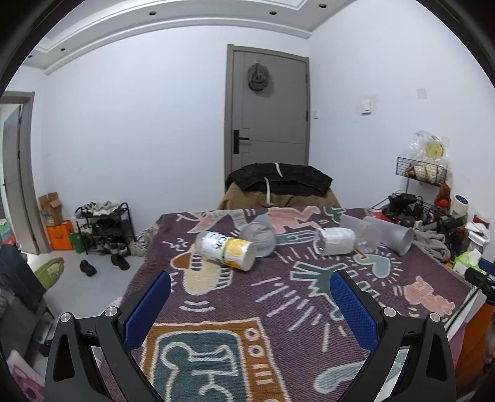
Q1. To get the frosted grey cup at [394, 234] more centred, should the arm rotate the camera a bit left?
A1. no

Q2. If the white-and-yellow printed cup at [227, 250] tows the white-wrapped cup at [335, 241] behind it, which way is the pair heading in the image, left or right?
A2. left

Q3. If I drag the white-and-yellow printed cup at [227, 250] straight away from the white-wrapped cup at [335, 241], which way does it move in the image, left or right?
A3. left

